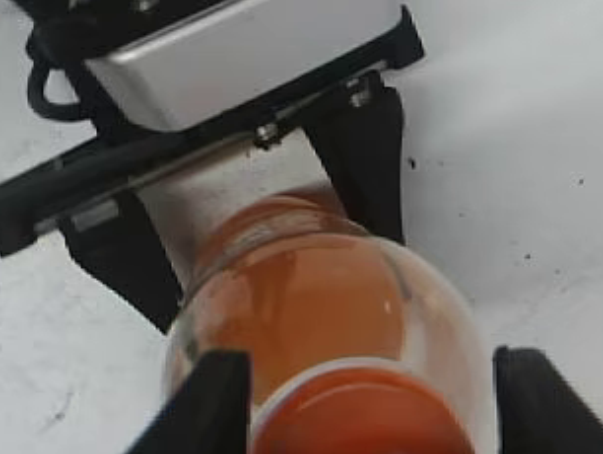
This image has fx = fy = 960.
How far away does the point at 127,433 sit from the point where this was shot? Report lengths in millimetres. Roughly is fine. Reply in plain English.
Measured from the camera, the point at 127,433 is 349 millimeters away.
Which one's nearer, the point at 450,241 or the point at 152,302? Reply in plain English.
Between the point at 152,302 and the point at 450,241, the nearer to the camera turns out to be the point at 152,302.
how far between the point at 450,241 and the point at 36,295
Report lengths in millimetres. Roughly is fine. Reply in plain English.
distance from the point at 450,241 to the point at 36,295 is roughly 147 millimeters
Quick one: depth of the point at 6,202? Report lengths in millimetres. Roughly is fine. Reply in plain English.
The estimated depth of the point at 6,202 from the camera is 286 millimeters.
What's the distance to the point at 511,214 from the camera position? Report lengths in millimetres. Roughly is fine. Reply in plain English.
The point at 511,214 lies at roughly 349 millimeters from the camera.
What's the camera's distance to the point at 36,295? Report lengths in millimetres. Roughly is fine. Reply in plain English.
The distance between the lens and the point at 36,295 is 346 millimeters.
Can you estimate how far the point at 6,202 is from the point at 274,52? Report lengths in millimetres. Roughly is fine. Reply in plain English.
The distance of the point at 274,52 from the point at 6,202 is about 107 millimeters.
